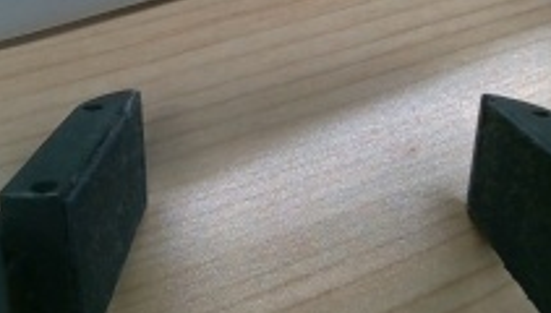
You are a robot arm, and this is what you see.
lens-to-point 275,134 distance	12 centimetres
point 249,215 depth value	11 centimetres
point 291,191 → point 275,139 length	1 centimetre
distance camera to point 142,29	12 centimetres
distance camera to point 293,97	12 centimetres
